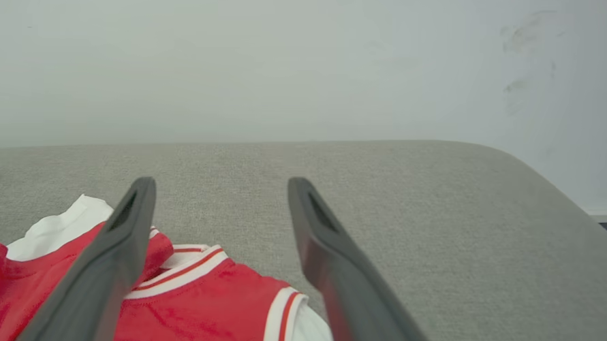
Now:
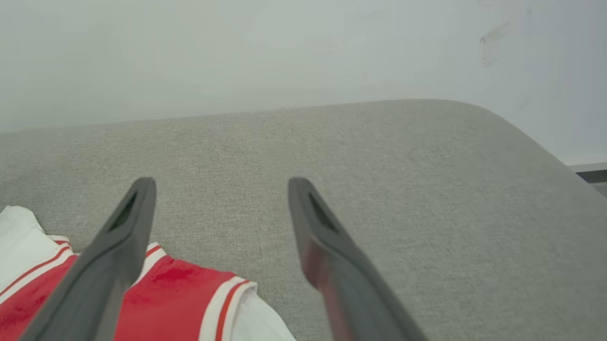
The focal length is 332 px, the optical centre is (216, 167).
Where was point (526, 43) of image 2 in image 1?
[550, 94]
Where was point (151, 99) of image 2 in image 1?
[191, 124]
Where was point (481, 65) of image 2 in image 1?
[505, 113]
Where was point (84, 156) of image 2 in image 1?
[136, 171]
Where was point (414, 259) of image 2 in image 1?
[437, 283]
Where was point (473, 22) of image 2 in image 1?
[498, 72]
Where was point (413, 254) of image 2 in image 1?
[436, 279]
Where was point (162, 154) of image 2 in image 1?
[206, 175]
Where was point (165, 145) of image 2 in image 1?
[209, 166]
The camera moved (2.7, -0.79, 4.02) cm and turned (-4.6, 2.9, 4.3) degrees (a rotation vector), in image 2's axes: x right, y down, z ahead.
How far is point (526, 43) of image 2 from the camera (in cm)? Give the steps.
Match in image 1: (550, 94)
Lens distortion: too large to triangulate
Estimated depth ≈ 54.5 cm
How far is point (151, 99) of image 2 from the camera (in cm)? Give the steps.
Match in image 1: (191, 124)
Lens distortion: small
Without the rotation = (191, 124) rotated by (4.6, -2.9, -4.3) degrees = (169, 99)
Disparity in x = 169 - 151 = 18 px
Pixels from centre = 169 - 216 = -47 px
Depth = (focal length * move right - pixels from centre * move ahead) / disparity = (332 * 2.7 - (-47) * 4.02) / 18 = (896.4 - (-188.94)) / 18 = 1085.34 / 18 = 60.3 cm
